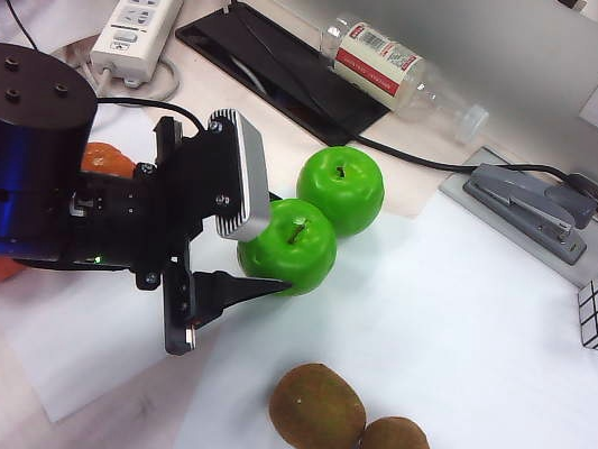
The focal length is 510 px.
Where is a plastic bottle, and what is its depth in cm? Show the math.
Pixel: (380, 66)
Edges: (326, 30), (477, 131)
Size in the image = √((477 − 326)² + (131 − 30)²) = 182 px
Actual size ≈ 20.7 cm
Depth = focal length × actual size ÷ size in the image = 510 × 20.7 ÷ 182 = 58.0 cm
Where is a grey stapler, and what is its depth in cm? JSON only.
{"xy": [548, 212], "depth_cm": 49.8}
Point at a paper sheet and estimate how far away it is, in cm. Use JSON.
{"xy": [448, 328], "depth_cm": 45.9}
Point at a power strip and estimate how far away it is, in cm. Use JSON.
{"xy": [127, 49], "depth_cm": 53.7}
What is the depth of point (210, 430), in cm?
38.7
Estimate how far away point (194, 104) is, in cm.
56.9
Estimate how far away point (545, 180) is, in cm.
56.1
